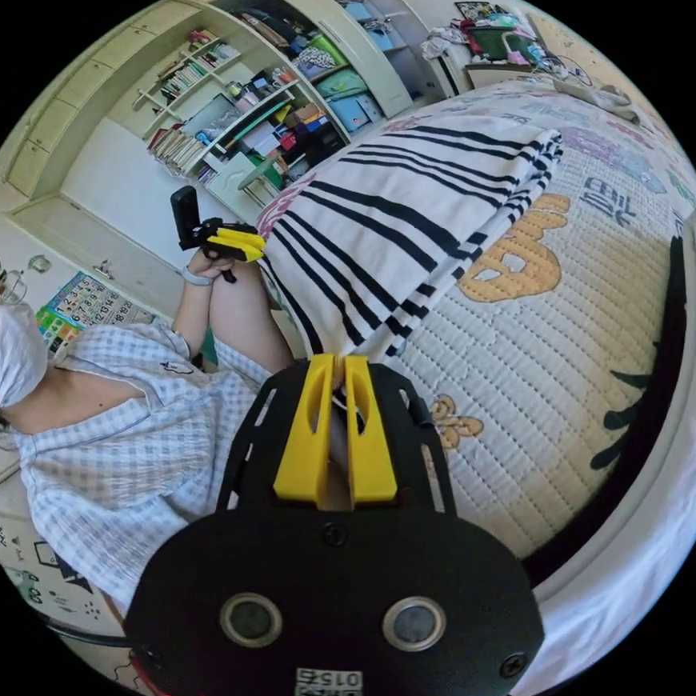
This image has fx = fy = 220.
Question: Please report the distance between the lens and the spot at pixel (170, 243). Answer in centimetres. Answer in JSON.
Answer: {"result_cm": 170.0}

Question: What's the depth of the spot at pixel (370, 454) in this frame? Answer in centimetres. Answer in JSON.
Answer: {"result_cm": 6.7}

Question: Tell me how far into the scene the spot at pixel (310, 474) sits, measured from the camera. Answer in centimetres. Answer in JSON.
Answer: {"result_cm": 6.1}

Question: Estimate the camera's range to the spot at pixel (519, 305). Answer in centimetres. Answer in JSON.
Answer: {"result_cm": 12.0}

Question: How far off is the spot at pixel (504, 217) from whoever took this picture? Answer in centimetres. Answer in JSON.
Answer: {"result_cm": 14.0}

